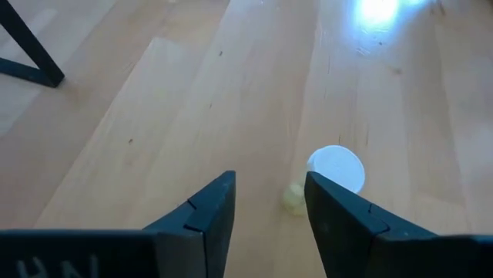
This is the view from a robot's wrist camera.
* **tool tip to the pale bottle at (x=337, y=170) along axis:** 0.013 meters
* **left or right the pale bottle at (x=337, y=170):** right
